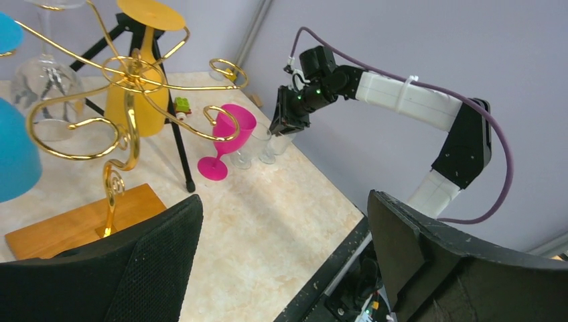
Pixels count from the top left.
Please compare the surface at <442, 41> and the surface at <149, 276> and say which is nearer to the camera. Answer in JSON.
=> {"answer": "surface at <149, 276>"}
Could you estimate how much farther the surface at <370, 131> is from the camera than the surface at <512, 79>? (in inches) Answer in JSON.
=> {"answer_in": 8.9}
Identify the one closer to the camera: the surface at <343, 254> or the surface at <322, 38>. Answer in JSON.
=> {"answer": "surface at <343, 254>"}
